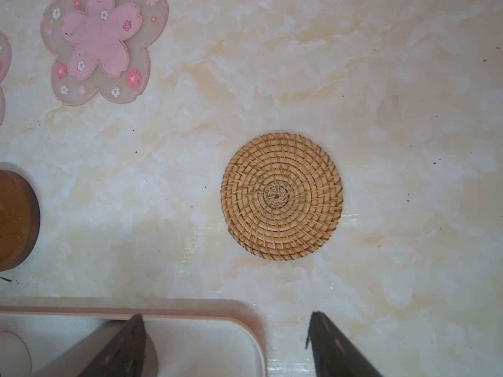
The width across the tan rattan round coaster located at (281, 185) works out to 106 millimeters.
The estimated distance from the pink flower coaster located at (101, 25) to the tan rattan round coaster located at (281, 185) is 254 millimeters.
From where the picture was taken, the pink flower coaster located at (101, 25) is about 261 millimeters away.
